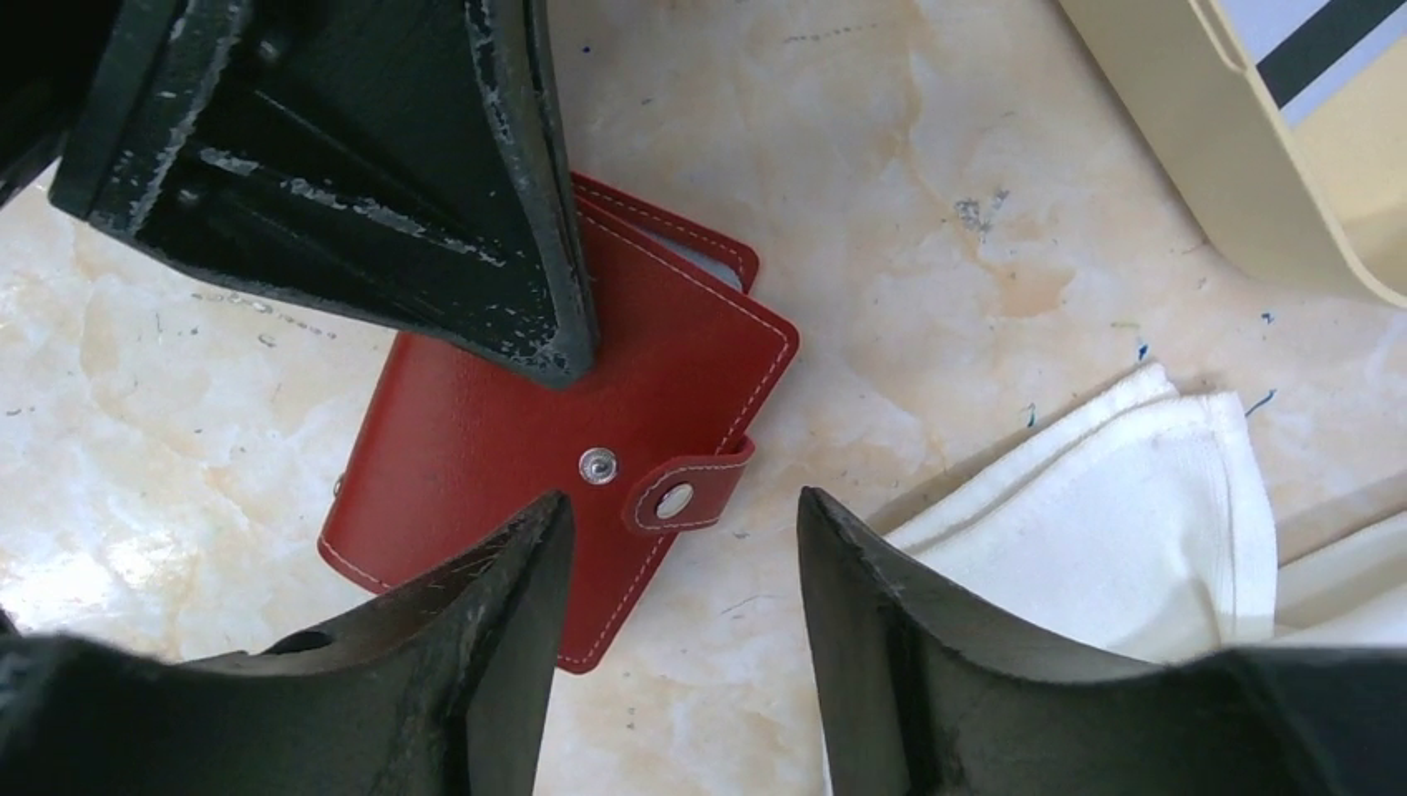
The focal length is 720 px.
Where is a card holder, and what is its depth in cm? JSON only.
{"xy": [477, 440], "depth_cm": 16.5}
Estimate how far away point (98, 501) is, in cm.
17.6
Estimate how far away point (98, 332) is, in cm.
16.5
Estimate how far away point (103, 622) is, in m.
0.19
